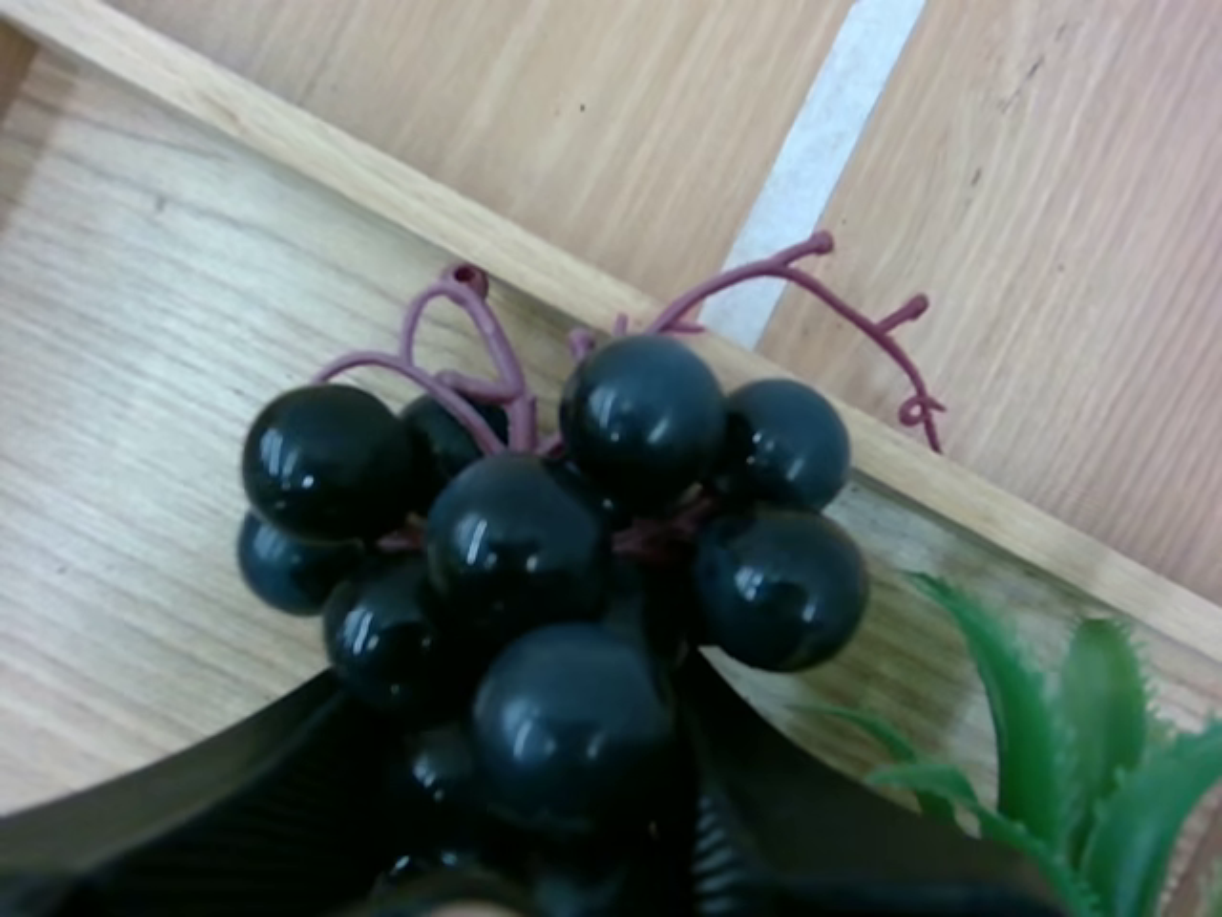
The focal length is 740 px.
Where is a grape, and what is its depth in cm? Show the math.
Position in the image: (552, 553)
Opposite edges: (429, 568), (603, 518)
Apparent span = √((603 − 429)² + (568 − 518)²) = 181 px
Real span ≈ 1.9 cm
Distance = focal length × real span / apparent span = 740 × 1.9 / 181 = 7.8 cm
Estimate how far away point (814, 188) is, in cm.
13.5
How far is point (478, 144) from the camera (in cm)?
13.2
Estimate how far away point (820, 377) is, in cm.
13.7
